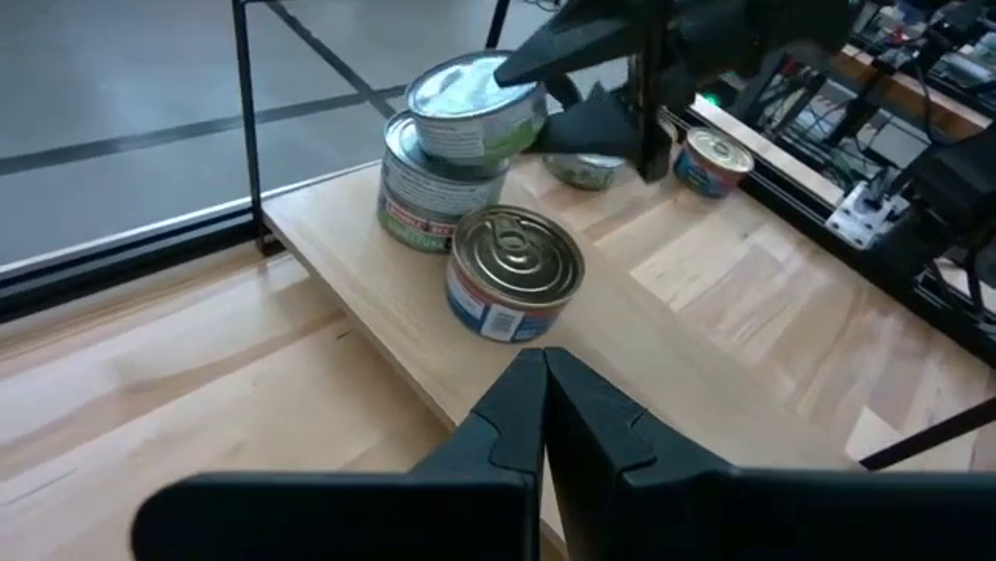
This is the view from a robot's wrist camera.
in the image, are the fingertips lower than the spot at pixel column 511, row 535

No.

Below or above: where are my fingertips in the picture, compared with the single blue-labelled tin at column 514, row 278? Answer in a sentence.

In the picture, the fingertips are below the single blue-labelled tin at column 514, row 278.

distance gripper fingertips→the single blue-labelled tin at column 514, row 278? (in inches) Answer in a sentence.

The gap from the gripper tips to the single blue-labelled tin at column 514, row 278 is around 7.5 in.

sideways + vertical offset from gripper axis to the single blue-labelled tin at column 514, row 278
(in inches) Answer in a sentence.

In the tool frame, pointing the fingers straight at the single blue-labelled tin at column 514, row 278 calls for a shift of 0.1 in to the left and 1.7 in down.

